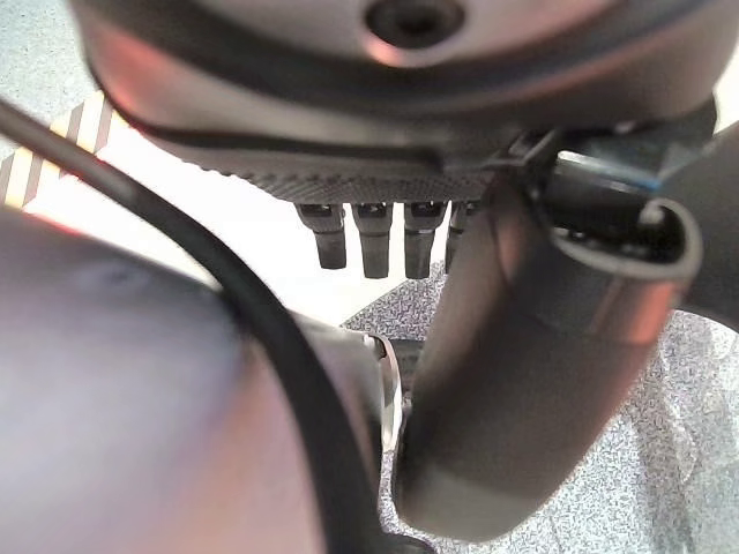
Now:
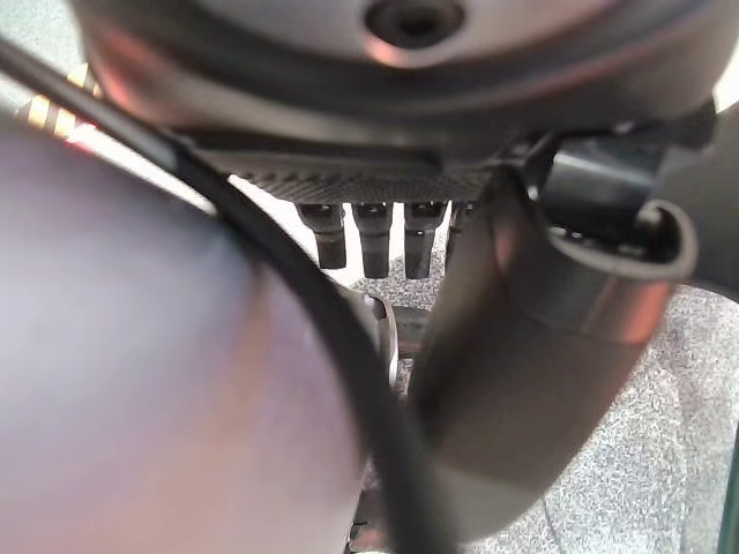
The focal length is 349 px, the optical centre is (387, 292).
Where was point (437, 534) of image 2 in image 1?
out of view
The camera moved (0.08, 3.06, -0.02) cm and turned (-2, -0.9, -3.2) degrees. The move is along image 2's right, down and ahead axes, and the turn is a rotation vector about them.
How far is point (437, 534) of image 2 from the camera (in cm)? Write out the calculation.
Match in image 1: out of view, so can't triangulate
Depth by eye ≈ 4.9 cm
